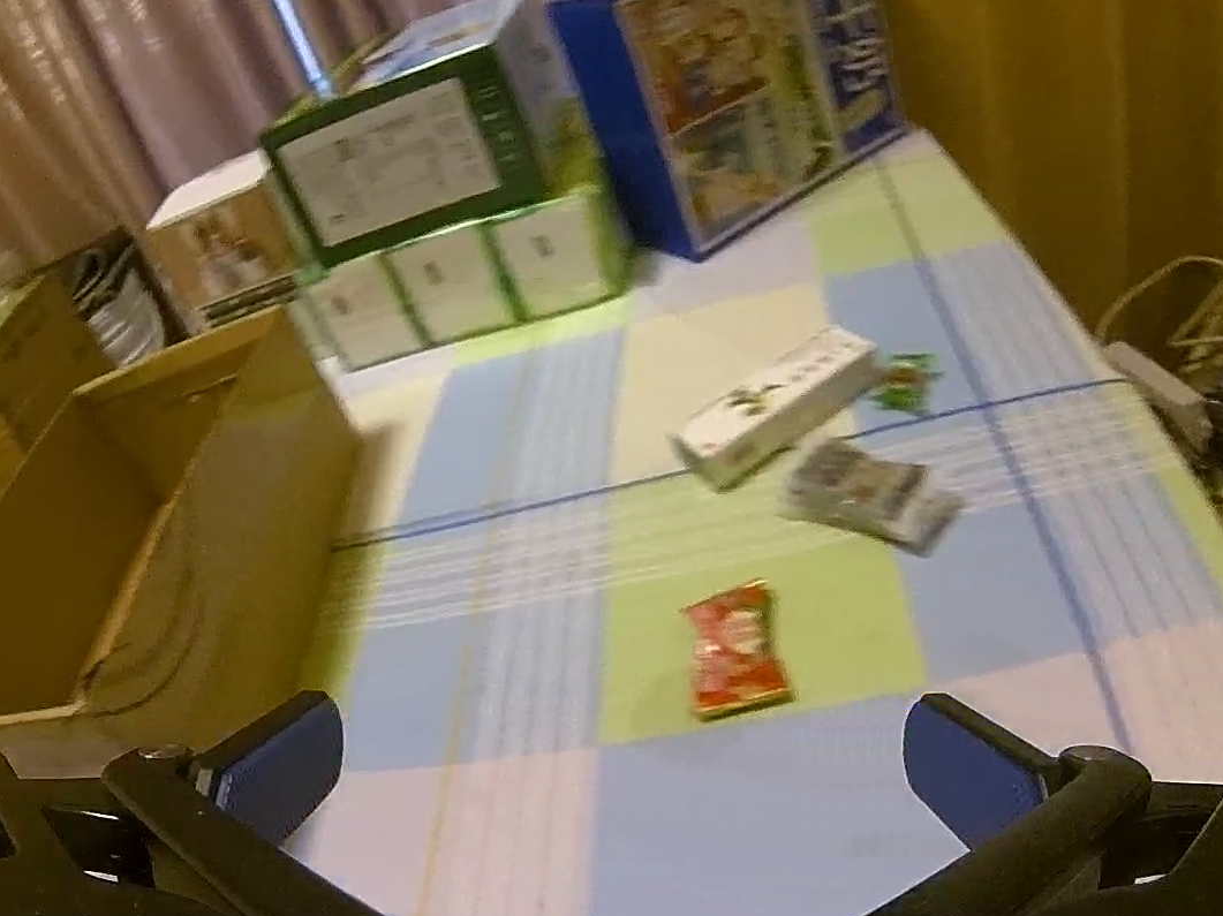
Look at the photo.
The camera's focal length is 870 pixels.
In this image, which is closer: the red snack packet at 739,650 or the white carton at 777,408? The red snack packet, by the look of it.
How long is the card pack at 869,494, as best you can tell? close to 9cm
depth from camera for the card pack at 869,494 I'd estimate 42cm.
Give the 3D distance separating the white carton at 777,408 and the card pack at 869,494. I get 9cm.
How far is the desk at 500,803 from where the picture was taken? Roughly 37cm from the viewpoint.
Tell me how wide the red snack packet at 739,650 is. It measures about 4cm.
